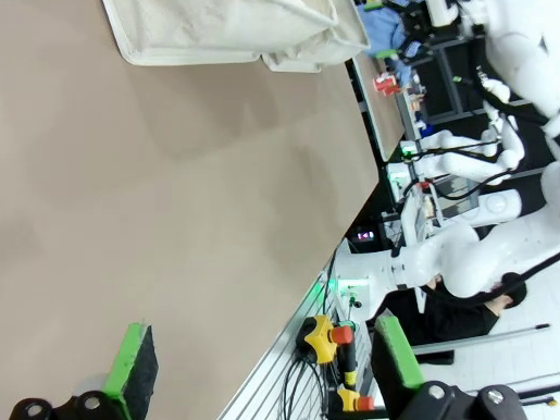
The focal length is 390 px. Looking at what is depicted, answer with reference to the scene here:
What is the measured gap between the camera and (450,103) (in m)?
4.297

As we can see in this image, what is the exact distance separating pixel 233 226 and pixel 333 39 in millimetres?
320

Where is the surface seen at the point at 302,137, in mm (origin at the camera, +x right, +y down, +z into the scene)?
(38, -120, 647)

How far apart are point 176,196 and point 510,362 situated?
3.488 meters

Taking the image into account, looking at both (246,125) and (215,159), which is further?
(246,125)

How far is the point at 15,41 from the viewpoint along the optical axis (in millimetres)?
211

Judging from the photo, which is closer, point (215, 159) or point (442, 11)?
point (215, 159)

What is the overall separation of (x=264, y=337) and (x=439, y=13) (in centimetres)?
53.4

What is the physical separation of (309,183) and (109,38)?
401 millimetres

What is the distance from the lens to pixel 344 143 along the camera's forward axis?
0.879 meters

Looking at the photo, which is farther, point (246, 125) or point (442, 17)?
point (442, 17)

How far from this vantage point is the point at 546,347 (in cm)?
275.9

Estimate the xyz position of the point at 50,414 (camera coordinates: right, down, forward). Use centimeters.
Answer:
(-6.1, 5.4, 8.2)

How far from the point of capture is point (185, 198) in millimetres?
350

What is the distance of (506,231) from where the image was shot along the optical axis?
0.837 meters

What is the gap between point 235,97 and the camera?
47.1 cm

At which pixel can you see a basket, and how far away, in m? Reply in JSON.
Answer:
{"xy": [227, 19], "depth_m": 0.297}

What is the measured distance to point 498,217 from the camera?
12.769 feet
